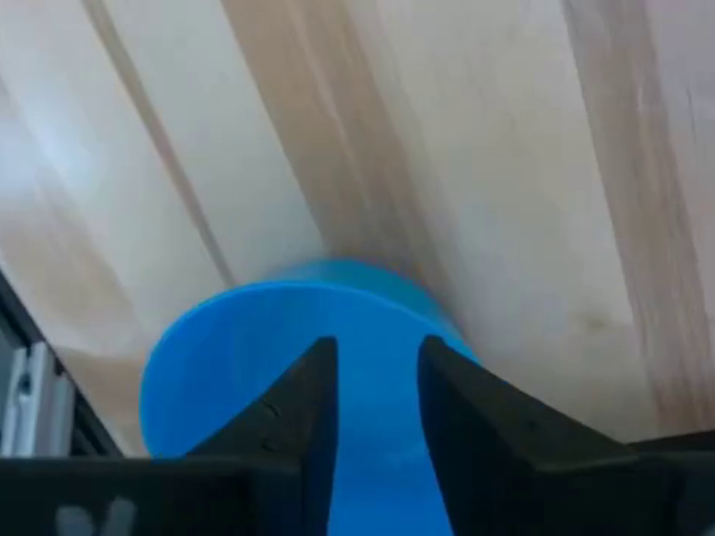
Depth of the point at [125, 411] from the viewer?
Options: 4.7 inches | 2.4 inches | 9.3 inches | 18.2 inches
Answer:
9.3 inches
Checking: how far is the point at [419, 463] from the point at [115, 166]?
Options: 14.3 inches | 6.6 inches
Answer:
6.6 inches
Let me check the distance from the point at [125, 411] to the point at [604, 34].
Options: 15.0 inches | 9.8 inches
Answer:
9.8 inches
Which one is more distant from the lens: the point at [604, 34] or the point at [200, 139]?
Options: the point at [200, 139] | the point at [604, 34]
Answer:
the point at [200, 139]
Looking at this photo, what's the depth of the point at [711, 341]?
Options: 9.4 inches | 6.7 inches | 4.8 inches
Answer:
6.7 inches
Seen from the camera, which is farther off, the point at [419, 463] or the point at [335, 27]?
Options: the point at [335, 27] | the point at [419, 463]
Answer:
the point at [419, 463]
